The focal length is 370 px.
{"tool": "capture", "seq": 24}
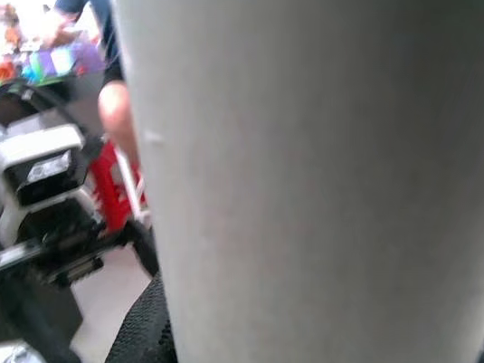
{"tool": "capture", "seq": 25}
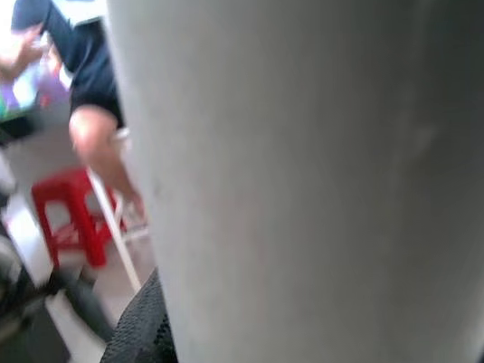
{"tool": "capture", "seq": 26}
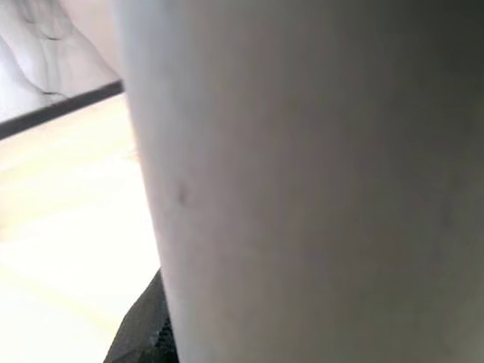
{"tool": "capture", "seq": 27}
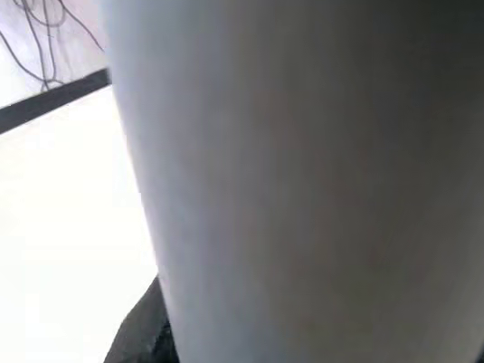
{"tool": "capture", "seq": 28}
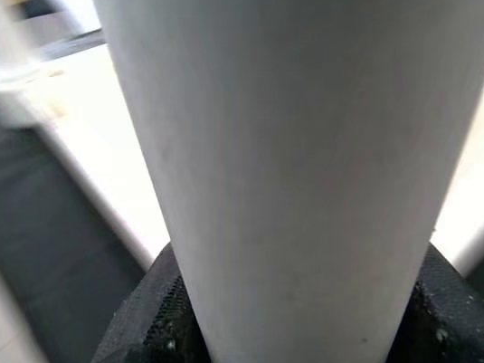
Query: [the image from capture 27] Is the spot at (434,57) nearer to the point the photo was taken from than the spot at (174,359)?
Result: yes
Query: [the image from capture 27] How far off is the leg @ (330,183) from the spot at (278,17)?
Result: approximately 2.0 centimetres
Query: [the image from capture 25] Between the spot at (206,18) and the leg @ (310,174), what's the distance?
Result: approximately 2.2 centimetres
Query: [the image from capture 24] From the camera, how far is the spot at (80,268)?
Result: approximately 25.3 centimetres
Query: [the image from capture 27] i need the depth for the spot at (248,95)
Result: approximately 4.3 centimetres
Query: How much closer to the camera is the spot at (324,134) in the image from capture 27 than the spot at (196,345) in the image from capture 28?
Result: 2.2 centimetres
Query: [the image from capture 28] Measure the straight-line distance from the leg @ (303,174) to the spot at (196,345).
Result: approximately 3.9 centimetres
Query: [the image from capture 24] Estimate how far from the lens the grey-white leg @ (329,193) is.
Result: approximately 4.5 centimetres
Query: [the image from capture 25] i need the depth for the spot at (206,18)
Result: approximately 4.1 centimetres
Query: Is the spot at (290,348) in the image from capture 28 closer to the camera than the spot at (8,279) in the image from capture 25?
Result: yes
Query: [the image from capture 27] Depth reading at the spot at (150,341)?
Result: approximately 6.3 centimetres
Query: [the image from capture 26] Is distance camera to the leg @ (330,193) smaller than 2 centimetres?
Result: no
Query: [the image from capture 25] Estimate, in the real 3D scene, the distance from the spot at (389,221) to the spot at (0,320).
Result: approximately 25.4 centimetres
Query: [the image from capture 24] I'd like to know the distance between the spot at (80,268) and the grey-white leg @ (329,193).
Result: approximately 24.8 centimetres
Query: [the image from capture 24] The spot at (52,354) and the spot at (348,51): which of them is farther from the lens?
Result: the spot at (52,354)
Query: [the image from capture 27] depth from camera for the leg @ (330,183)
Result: approximately 4.5 centimetres
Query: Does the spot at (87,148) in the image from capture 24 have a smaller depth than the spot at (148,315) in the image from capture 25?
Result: no
